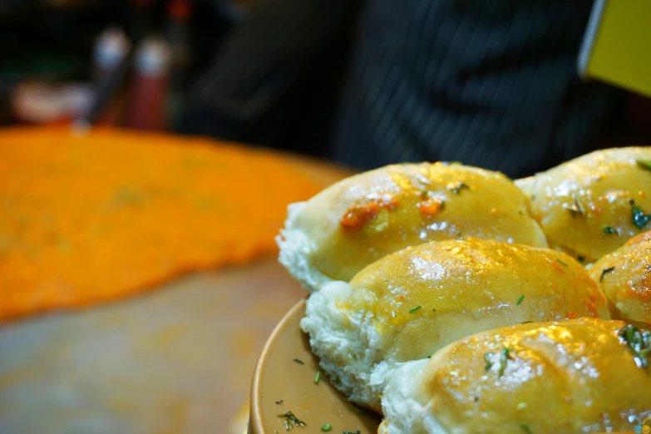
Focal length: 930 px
Q1. Looking at this photo, is the glazed bread roll located at (438,306) or the ketchup bottle located at (150,86) farther from where the picture was taken? Reply in plain English.
A1. The ketchup bottle is farther.

Q2. Quick one: the surface at (260,220) nearer the lens than the surface at (614,334)?
A2. No.

Q3. what depth is the surface at (214,118) at
Roughly is fine. Reply in plain English.
A3. Close to 149 cm.

Q4. Camera-to-surface at (534,104) range? Roughly is fine. Reply in plain English.
A4. Depth: 99 cm.

Q5. Let me check the distance from the glazed bread roll located at (438,306) to the surface at (614,334). Roughly is fine. Reply in plain English.
A5. About 6 cm, straight-line.

